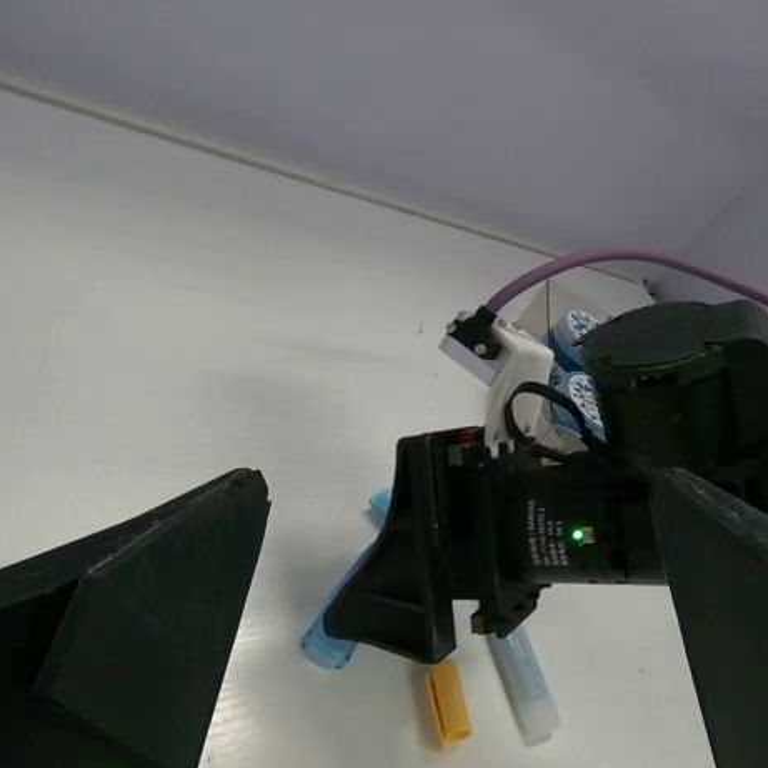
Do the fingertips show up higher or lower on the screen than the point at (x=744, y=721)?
higher
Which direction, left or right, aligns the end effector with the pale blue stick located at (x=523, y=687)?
right
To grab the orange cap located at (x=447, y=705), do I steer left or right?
left
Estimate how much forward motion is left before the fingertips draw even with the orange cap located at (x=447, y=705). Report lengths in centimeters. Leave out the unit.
1.2
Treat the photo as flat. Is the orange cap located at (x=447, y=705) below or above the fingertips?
below
